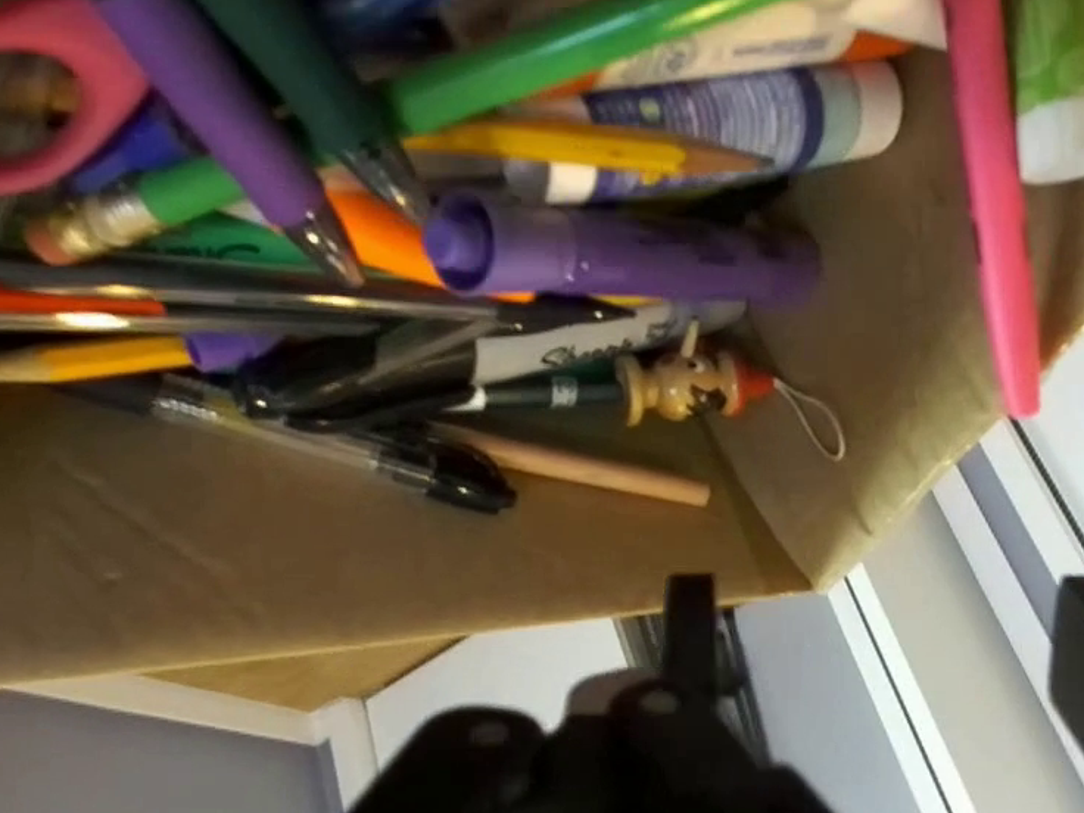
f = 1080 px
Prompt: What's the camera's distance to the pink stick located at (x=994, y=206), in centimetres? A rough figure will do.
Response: 19

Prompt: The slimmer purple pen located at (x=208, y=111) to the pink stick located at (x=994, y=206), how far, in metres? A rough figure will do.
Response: 0.13

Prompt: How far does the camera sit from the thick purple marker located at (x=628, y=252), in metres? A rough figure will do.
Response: 0.22

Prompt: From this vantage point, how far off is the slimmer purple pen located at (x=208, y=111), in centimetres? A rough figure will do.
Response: 16

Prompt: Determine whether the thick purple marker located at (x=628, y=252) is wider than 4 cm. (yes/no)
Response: no

